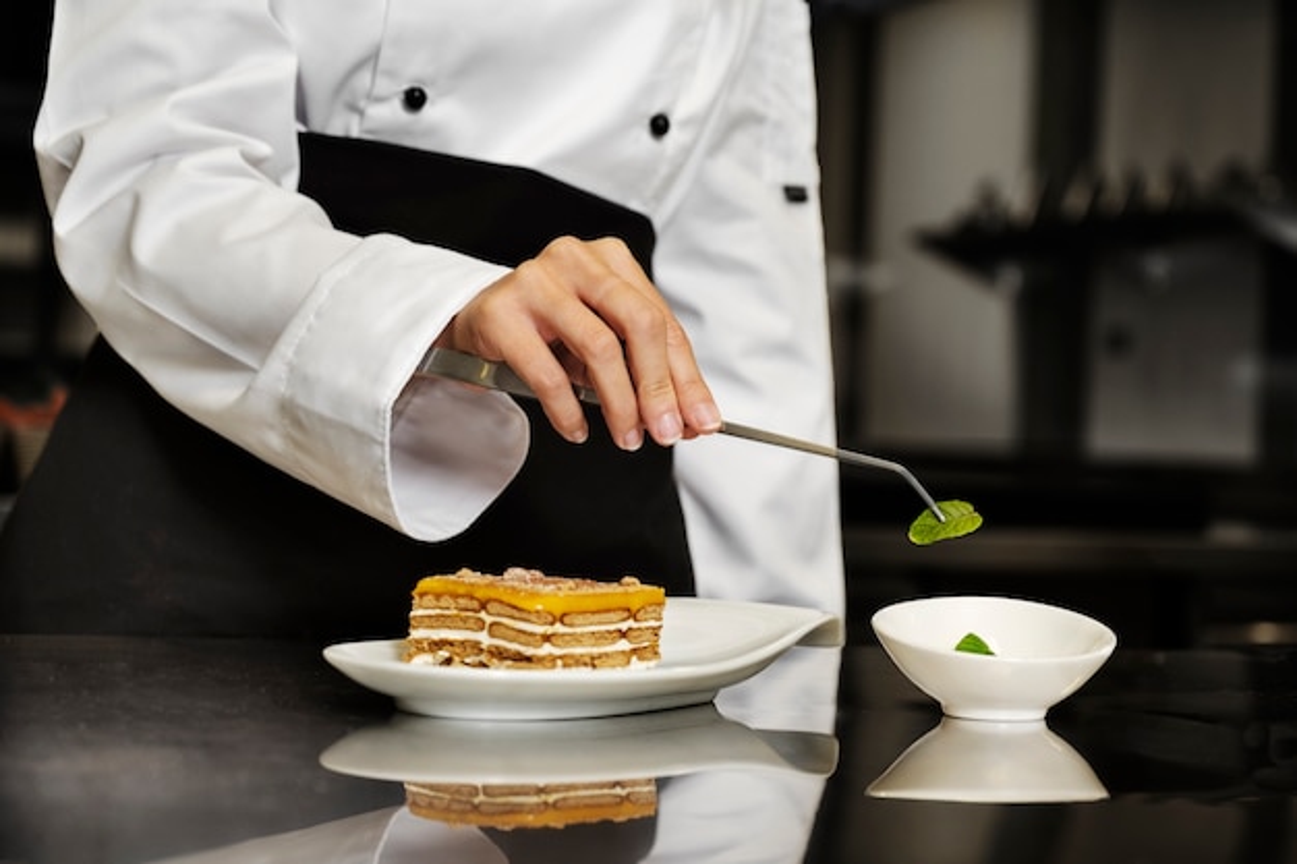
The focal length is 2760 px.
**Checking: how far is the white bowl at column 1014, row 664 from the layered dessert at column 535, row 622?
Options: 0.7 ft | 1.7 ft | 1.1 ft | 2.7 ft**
0.7 ft

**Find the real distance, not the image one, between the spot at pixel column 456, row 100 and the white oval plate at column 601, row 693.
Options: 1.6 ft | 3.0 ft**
1.6 ft

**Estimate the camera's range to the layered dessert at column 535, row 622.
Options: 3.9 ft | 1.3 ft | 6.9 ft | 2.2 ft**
3.9 ft

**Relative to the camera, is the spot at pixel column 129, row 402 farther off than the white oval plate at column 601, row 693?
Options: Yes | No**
Yes

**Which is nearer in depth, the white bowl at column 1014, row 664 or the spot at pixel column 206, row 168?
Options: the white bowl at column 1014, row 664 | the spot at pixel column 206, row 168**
the white bowl at column 1014, row 664

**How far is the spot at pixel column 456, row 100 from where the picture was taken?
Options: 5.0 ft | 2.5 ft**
5.0 ft

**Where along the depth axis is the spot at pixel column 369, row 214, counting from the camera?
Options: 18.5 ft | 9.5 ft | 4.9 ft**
4.9 ft

